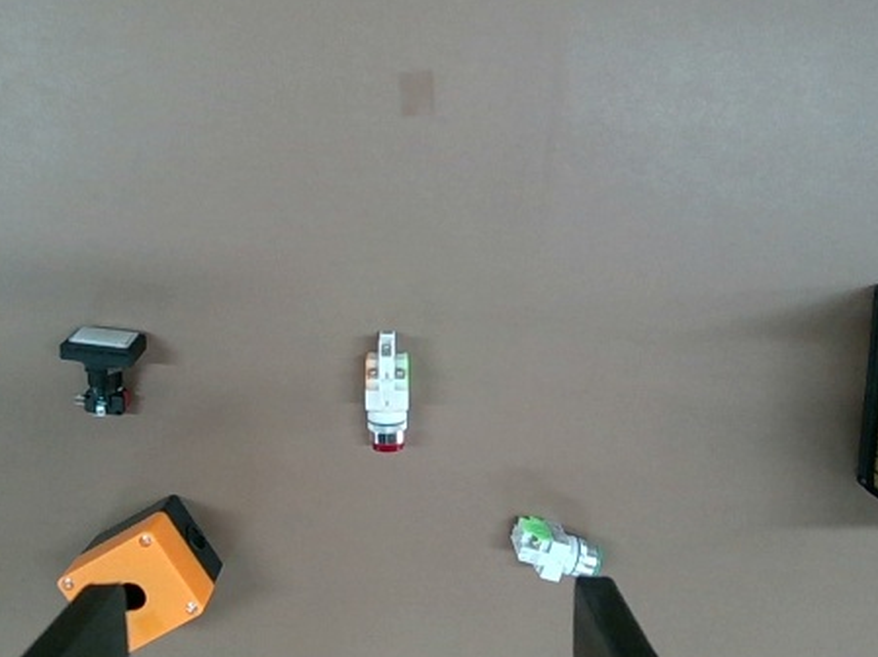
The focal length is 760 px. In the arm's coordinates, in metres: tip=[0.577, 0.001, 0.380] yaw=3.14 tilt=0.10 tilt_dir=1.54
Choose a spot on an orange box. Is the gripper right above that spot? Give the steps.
Orange box: pixel (155, 552)
Going straight down, the gripper lands at: (390, 295)
Gap right in the picture ≈ -0.163 m
Gap up in the picture ≈ -0.162 m
Picture right, in the arm's axes = (cos(yaw), sin(yaw)) = (cos(3.14), sin(3.14)) = (-1.000, 0.002)
Picture up, in the arm's axes = (-sin(yaw), cos(yaw)) = (-0.002, -1.000)
Move = gap right · picture right + gap up · picture up = -0.163 · (-1.000, 0.002) + (-0.162) · (-0.002, -1.000) = (0.163, 0.162) m
Goal = tip + move = (0.577, 0.001) + (0.163, 0.162) = (0.740, 0.163) m
Distance to move = √(0.163² + 0.162²) = 0.230 m
Lined up (within 0.02 m)? 0.230 ≥ 0.02, so no
